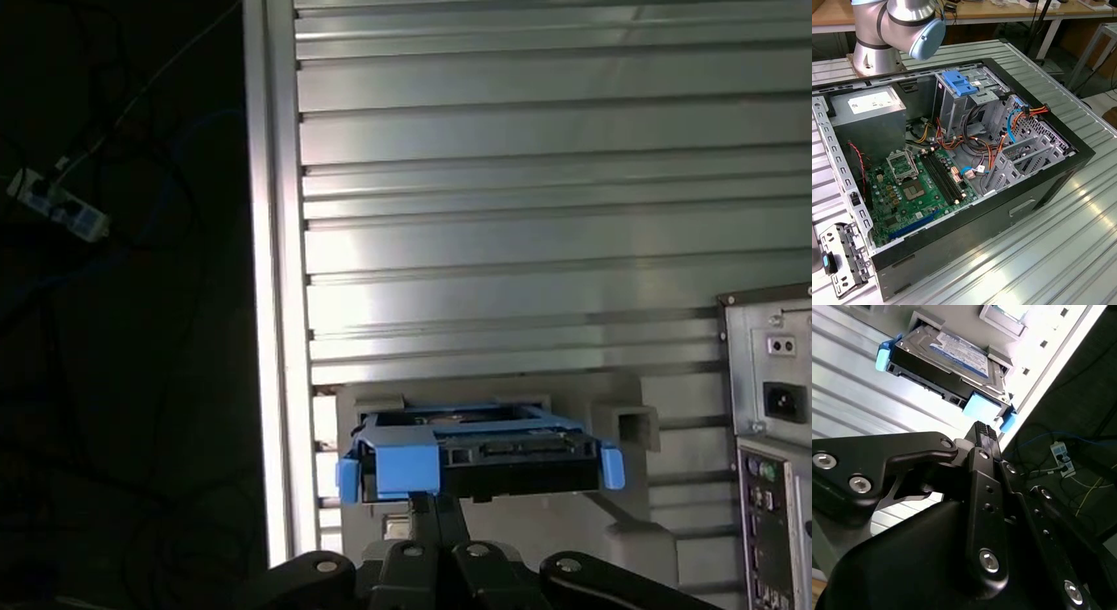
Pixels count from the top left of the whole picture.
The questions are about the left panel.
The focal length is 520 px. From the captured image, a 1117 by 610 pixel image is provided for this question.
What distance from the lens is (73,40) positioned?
1224 mm

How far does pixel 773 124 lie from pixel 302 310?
37.8 cm

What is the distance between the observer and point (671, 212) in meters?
0.385

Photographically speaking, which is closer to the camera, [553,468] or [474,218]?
[553,468]

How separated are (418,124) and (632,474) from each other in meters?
0.296

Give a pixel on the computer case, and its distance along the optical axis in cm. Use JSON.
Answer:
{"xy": [773, 453], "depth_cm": 32.8}

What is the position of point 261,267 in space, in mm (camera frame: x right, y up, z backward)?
(-103, 27, -374)

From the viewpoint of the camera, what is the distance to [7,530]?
3.786ft

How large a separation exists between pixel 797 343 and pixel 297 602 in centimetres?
35.4

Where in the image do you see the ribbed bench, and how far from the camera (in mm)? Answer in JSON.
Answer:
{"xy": [510, 190], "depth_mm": 383}

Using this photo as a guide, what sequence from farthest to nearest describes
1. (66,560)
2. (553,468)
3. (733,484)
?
(66,560)
(733,484)
(553,468)

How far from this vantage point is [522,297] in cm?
37.9

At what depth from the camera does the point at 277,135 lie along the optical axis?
0.383 m

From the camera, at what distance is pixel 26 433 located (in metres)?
1.164

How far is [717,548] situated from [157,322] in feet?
3.794

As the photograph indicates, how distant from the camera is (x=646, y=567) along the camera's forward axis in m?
0.225

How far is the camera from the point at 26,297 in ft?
3.864

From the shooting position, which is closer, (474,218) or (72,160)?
(474,218)

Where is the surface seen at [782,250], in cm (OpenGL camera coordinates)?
(28.1, 4.0, -38.6)

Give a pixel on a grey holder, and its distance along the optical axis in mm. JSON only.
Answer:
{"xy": [627, 419], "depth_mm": 348}
